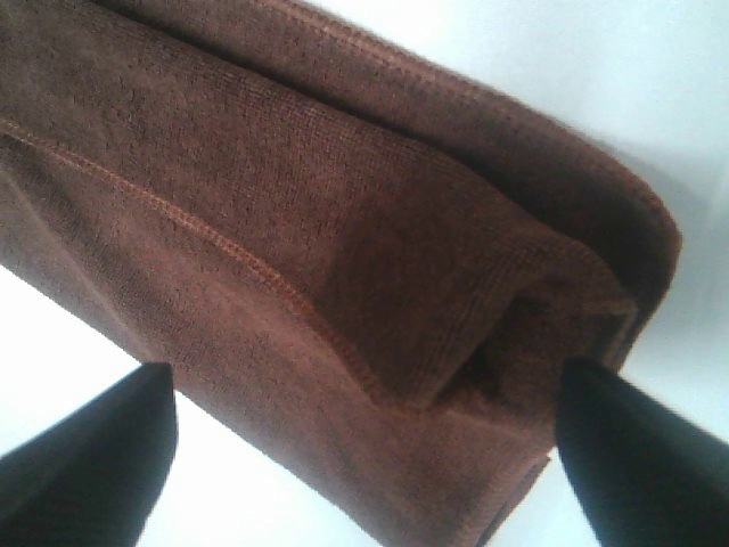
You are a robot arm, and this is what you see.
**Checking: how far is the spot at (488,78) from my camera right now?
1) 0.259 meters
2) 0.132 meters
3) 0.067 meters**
2) 0.132 meters

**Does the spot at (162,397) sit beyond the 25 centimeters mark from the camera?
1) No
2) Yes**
1) No

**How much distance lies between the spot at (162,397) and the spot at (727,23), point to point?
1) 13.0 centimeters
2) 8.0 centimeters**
1) 13.0 centimeters

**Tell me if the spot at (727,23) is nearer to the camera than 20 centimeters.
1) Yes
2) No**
1) Yes

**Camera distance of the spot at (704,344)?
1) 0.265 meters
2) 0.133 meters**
2) 0.133 meters

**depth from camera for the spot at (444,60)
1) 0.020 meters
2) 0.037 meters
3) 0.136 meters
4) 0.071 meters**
3) 0.136 meters

